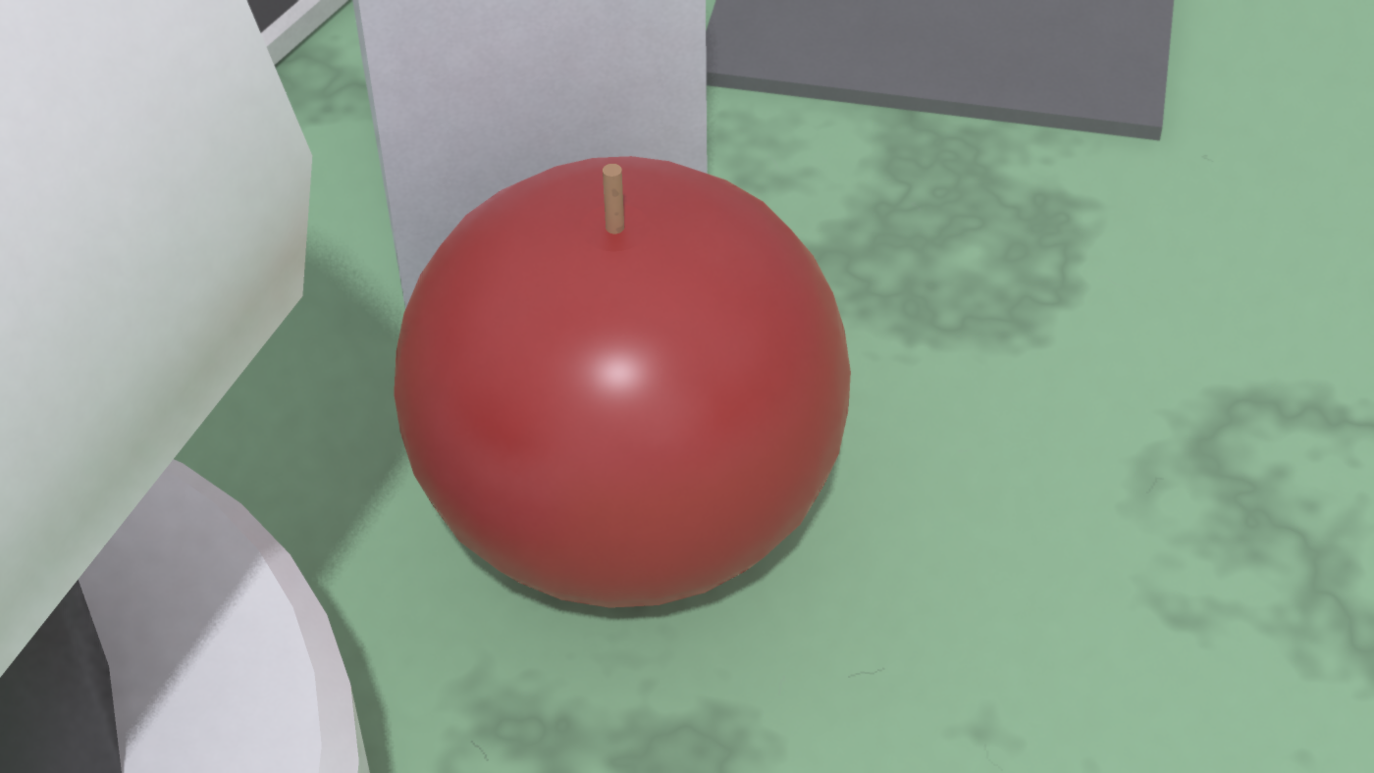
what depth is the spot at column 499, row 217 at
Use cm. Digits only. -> 29.7
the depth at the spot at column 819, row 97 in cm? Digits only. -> 39.9
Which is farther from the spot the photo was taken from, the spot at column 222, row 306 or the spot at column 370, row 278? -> spot at column 370, row 278
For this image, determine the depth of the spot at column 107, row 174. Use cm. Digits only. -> 19.8
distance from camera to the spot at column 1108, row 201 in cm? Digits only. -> 38.0
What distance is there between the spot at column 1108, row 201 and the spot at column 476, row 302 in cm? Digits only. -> 13.9
